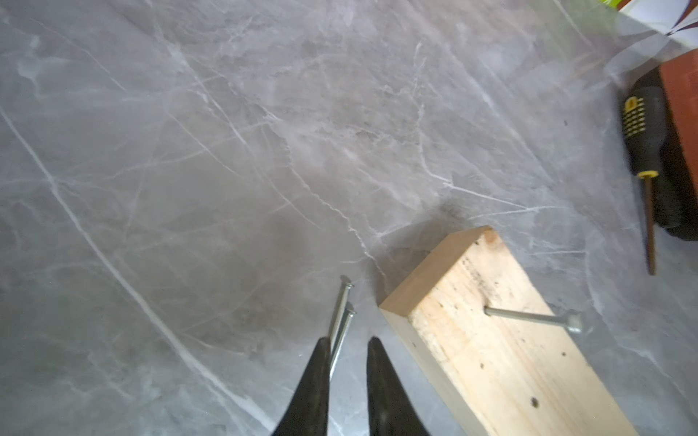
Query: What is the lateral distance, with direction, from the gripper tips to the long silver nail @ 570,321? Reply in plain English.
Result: Measured sideways from the fingers, the position of the long silver nail @ 570,321 is 9 centimeters to the right.
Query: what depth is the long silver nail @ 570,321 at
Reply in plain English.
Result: The depth of the long silver nail @ 570,321 is 10 centimeters.
